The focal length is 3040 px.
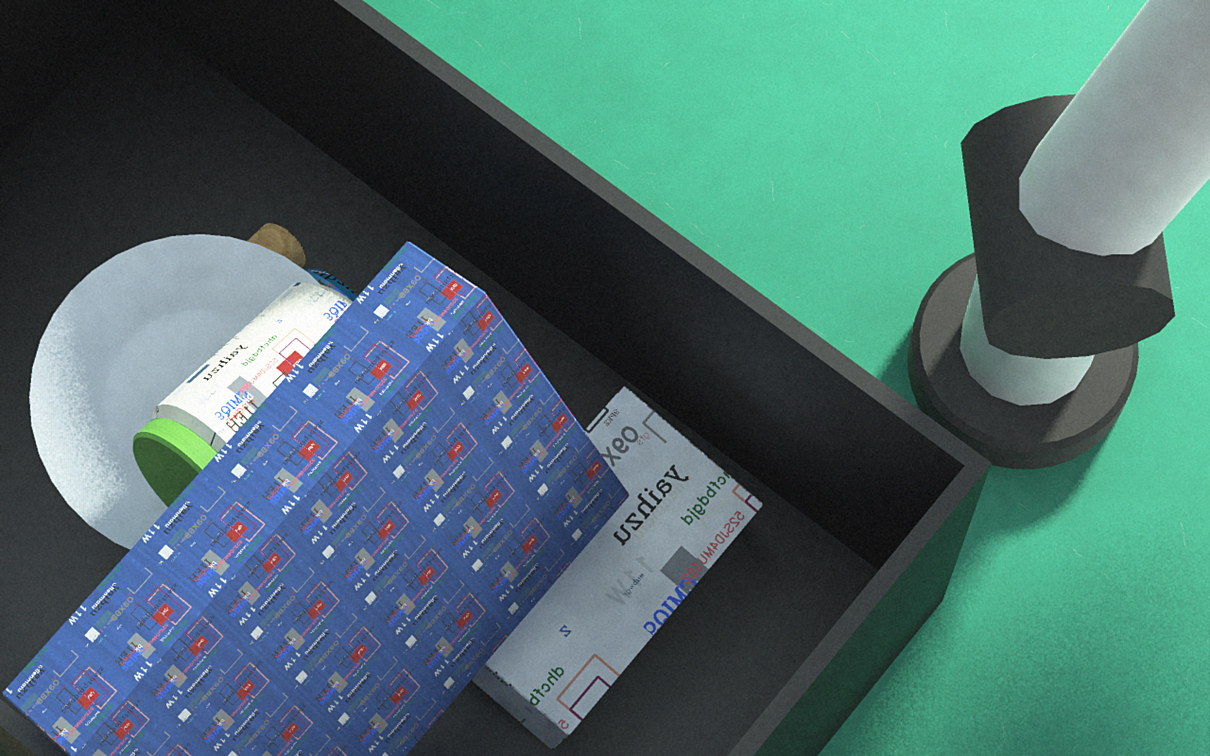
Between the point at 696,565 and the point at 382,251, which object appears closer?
the point at 696,565

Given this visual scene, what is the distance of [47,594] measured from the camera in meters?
1.68

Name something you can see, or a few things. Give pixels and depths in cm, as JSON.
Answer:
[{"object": "box", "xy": [618, 573], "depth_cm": 161.7}]

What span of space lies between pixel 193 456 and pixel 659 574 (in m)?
0.26

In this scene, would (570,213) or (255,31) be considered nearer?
(570,213)

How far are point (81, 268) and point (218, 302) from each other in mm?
138

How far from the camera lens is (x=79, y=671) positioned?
4.569ft

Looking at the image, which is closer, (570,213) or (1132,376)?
(570,213)

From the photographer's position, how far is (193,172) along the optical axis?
5.828 feet

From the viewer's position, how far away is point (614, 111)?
1796mm

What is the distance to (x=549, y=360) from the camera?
173.4 cm

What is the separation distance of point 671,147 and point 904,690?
1.155ft

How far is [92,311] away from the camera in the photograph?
163.4 cm

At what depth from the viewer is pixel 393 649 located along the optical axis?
4.938ft

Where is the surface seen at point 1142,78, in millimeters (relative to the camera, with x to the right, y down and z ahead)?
(243, -136, 1379)

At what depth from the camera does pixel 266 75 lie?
5.721 ft

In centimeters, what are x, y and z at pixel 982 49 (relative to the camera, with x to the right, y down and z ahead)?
(22.5, -19.6, 181.3)

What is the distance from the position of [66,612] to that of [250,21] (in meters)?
0.34
